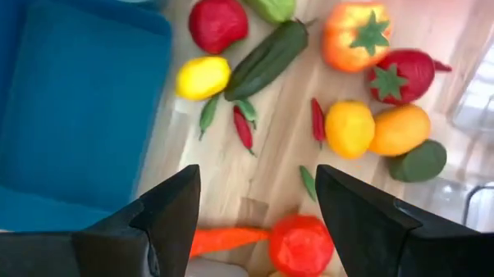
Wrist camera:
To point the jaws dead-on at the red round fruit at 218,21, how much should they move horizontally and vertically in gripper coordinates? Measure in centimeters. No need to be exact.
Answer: left 3, then up 7
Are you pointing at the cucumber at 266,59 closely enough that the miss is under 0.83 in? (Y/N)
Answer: N
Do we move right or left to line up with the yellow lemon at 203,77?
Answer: left
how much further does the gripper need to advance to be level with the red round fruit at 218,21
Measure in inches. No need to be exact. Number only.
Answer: 8
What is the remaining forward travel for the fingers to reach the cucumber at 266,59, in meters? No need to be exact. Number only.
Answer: 0.23
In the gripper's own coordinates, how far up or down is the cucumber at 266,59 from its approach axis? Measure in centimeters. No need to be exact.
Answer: up 3
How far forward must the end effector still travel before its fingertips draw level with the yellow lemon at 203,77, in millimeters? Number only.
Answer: 199
